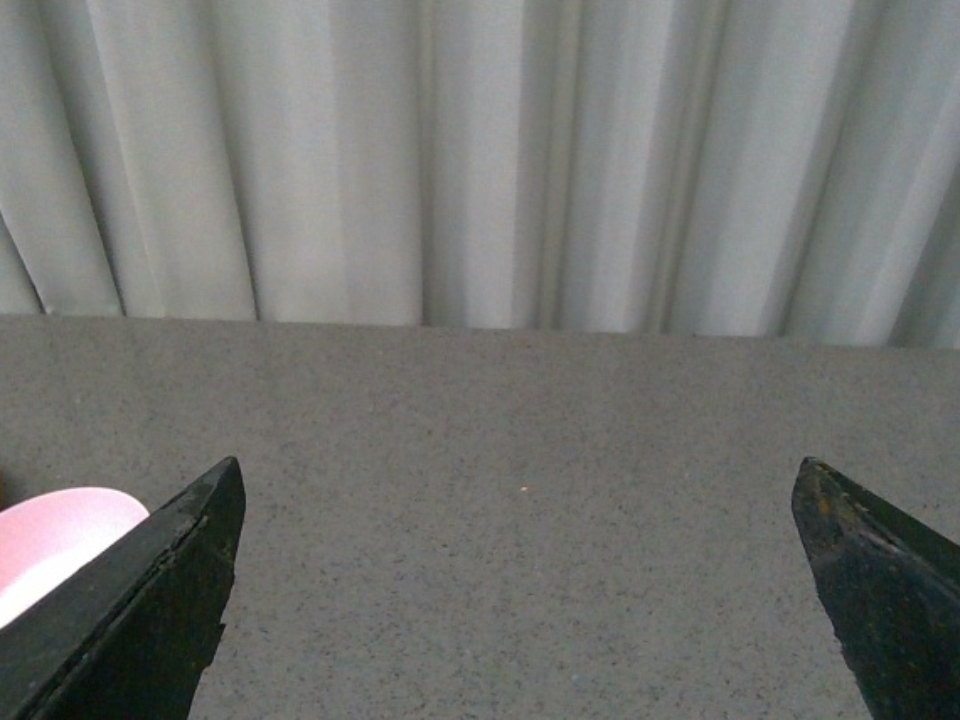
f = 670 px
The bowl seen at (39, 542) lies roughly 17in from the fingertips.
